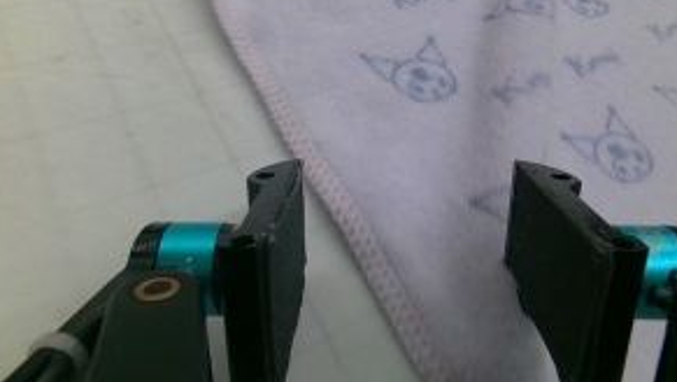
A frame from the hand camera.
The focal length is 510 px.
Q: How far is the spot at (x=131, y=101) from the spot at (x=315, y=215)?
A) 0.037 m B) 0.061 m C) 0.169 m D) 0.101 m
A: B)
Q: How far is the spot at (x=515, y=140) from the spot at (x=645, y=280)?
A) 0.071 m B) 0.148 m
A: A)
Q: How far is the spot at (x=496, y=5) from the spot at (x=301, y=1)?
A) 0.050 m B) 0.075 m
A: B)
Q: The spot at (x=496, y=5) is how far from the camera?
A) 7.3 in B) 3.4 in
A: A)
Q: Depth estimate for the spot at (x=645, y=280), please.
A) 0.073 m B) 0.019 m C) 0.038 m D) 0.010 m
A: A)
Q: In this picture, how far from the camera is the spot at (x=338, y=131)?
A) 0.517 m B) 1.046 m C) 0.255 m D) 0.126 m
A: D)
